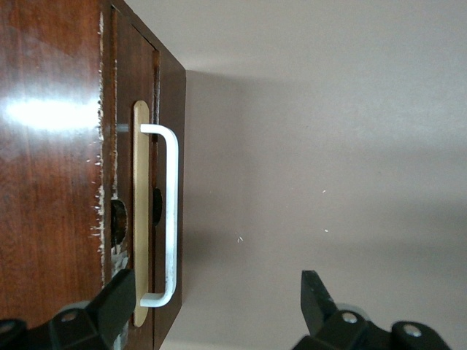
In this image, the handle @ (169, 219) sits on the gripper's left.
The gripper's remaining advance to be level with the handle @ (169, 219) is 9cm.
